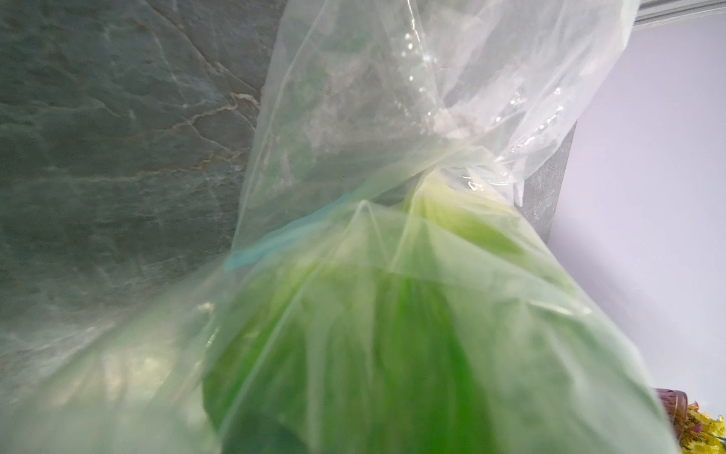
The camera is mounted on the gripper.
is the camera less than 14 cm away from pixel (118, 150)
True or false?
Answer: True.
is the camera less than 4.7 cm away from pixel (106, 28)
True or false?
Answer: False.
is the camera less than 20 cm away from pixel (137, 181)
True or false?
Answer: True.
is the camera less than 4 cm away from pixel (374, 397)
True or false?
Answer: False.
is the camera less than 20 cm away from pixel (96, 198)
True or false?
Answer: True.
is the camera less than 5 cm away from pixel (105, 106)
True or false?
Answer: False.
